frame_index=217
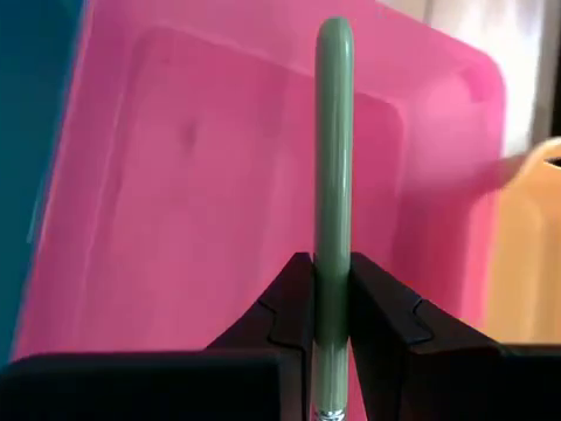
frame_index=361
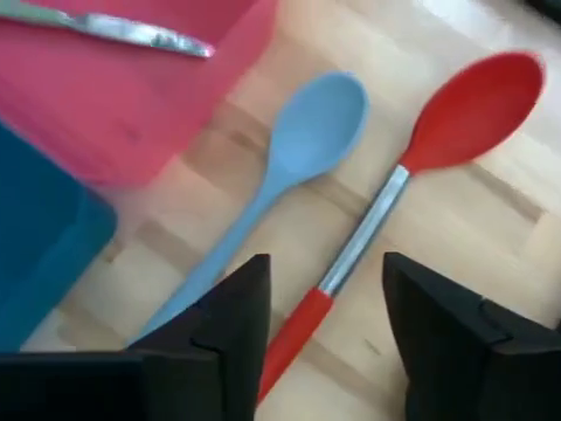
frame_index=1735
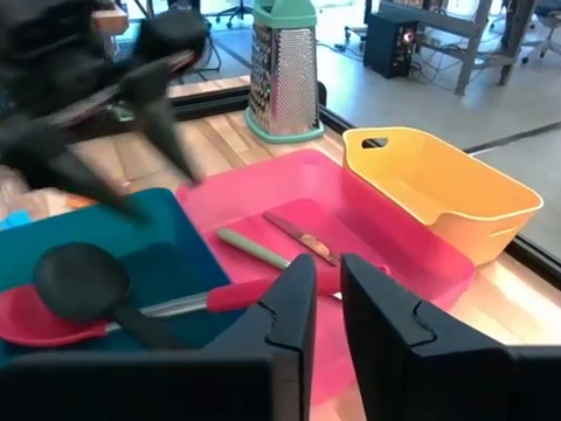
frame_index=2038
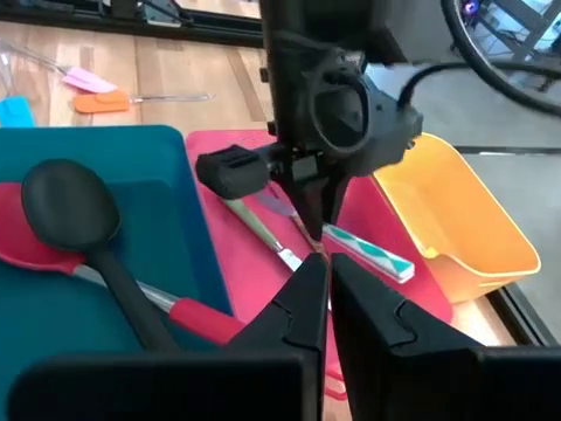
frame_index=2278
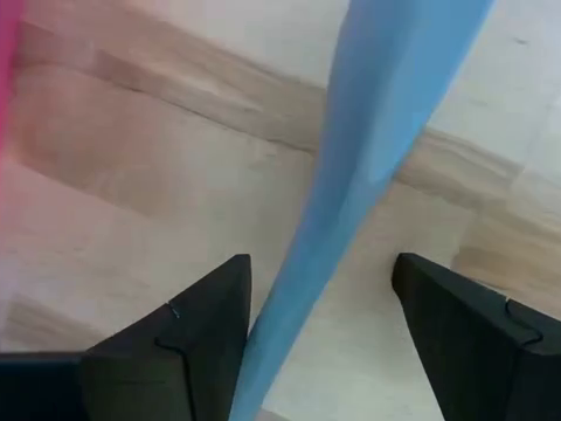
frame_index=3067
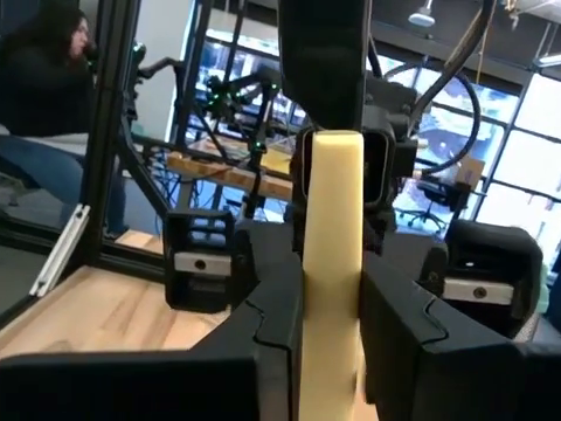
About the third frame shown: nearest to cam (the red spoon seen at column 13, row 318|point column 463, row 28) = The red spoon seen at column 13, row 318.
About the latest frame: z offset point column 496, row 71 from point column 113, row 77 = 130.4 inches.
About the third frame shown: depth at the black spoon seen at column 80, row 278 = 13.2 inches.
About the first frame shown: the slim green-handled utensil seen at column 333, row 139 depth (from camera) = 3.4 inches.
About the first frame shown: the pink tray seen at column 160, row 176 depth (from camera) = 7.3 inches.
